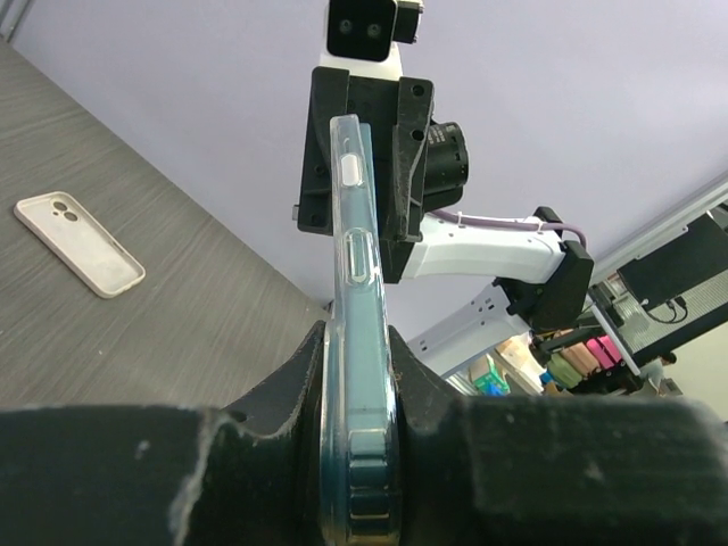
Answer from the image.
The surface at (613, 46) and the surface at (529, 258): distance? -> 43.7 centimeters
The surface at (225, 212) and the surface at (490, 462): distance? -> 84.3 centimeters
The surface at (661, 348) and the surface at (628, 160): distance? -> 447.8 centimeters
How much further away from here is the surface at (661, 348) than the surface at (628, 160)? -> 361.4 centimeters
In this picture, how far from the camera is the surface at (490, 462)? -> 3.2 centimeters
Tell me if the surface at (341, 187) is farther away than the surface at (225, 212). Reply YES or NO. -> NO
